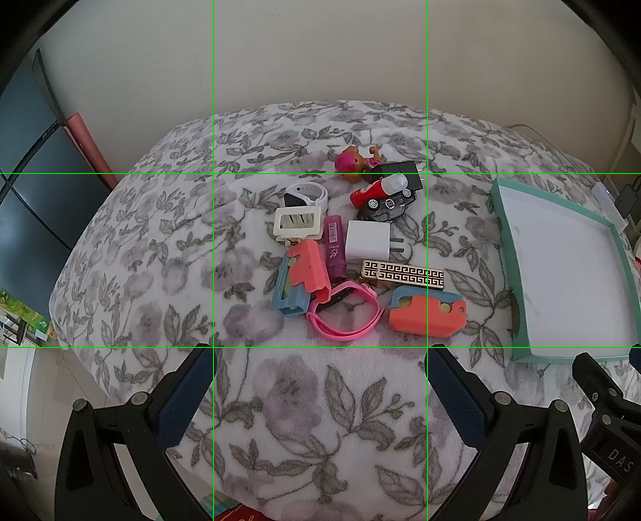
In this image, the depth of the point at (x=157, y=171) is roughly 45.0 cm.
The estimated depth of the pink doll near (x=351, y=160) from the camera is 28.4 cm.
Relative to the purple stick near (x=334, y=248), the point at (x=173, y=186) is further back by 14.5 cm.
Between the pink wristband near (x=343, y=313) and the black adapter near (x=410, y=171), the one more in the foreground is the pink wristband.
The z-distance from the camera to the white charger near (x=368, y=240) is 22.7 cm.
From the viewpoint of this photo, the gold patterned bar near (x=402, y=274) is 21.4 cm away.
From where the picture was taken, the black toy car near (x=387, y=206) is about 24.2 cm away.
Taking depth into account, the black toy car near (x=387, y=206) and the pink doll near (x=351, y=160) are 8.9 cm apart.
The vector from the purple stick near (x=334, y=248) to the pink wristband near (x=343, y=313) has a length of 6.6 cm.
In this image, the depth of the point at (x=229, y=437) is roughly 17.6 cm.
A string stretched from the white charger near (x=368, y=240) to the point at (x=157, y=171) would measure 52.7 cm.
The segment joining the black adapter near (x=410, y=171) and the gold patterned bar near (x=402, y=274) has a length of 13.4 cm.
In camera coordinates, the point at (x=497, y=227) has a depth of 24.0 cm.
